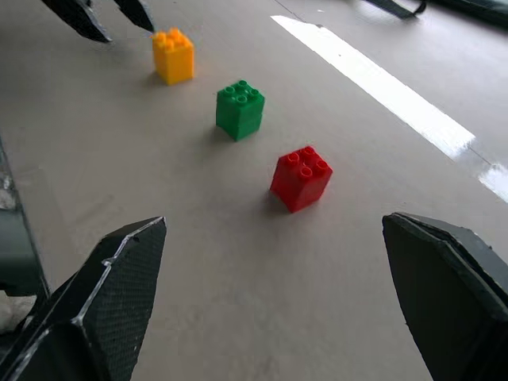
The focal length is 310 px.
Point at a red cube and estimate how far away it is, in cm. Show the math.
Position in the image: (300, 177)
Endpoints: (277, 198), (321, 157)
Size in the image = sqrt((321 - 277)^2 + (198 - 157)^2) = 60 px
Physical size ≈ 4.7 cm
Depth = focal length * physical size / size in the image = 310 * 4.7 / 60 = 24.3 cm
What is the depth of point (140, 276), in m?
0.080
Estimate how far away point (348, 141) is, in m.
0.304
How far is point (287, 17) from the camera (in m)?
0.446
